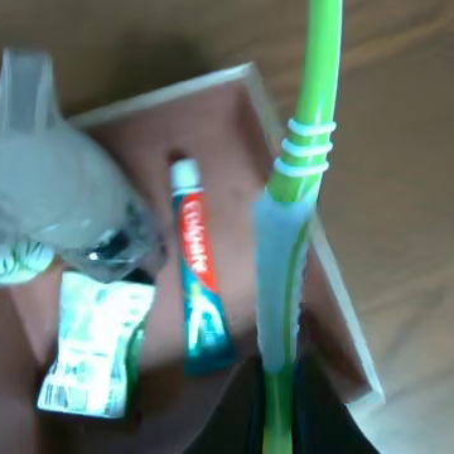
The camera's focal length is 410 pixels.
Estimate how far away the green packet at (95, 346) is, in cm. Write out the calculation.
Real size ≈ 4.9 cm
Opposite edges: (59, 339), (138, 355)
Size in the image = √((138 - 59)² + (355 - 339)²) = 81 px
Distance from the camera = focal length · real size / size in the image = 410 · 4.9 / 81 = 24.8 cm
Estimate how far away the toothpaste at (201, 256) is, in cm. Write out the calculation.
Real size ≈ 14.5 cm
Opposite edges: (194, 162), (210, 369)
Size in the image = √((210 - 194)² + (369 - 162)²) = 208 px
Distance from the camera = focal length · real size / size in the image = 410 · 14.5 / 208 = 28.6 cm
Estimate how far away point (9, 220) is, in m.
0.14
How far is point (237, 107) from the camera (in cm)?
27.2
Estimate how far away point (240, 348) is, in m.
0.29
